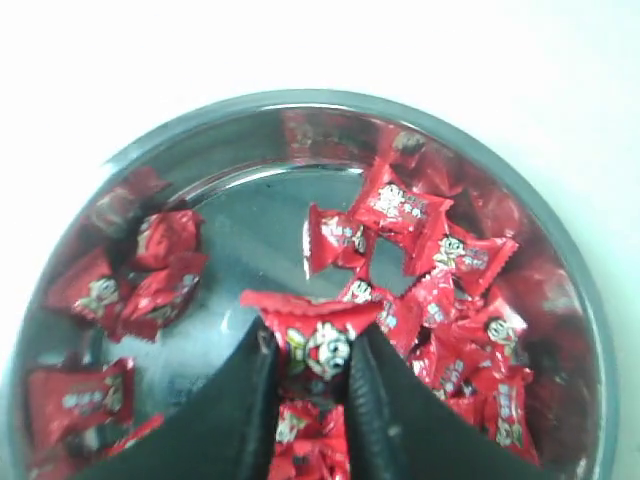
Prompt: What's the z-distance of the steel bowl at <330, 100> from the camera?
Response: Around 7.8 inches

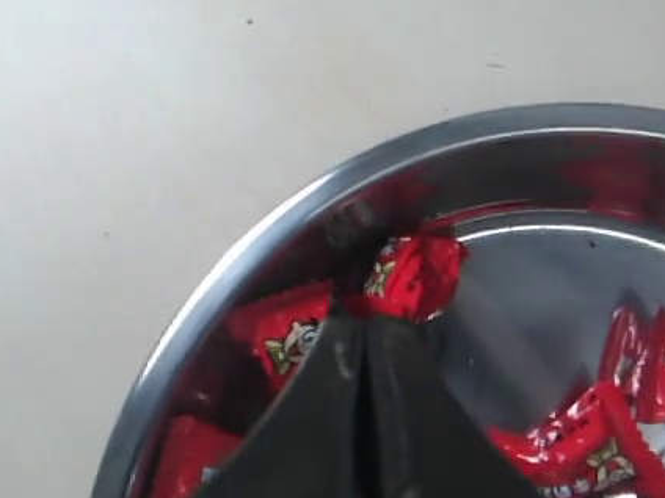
Prompt: What's the z-distance of the spot at <414, 481> from the camera?
Response: Around 3.0 inches

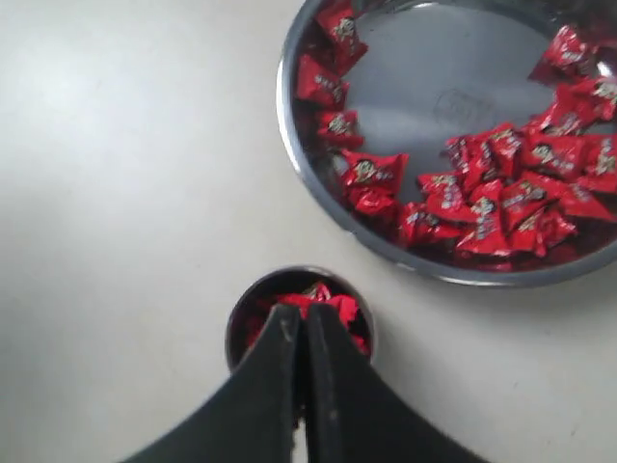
Prompt: What's the z-distance of the spot at <593, 334> from the camera?
Response: Around 10.7 inches

